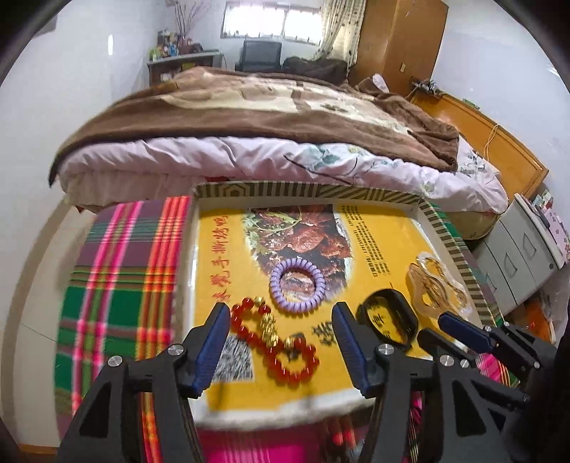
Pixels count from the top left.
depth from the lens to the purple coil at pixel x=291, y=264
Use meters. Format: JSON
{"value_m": 0.207}
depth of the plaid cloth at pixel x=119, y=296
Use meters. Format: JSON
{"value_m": 0.166}
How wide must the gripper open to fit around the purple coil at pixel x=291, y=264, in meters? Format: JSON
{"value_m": 0.051}
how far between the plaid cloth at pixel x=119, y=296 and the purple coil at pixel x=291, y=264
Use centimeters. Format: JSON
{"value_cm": 17.5}
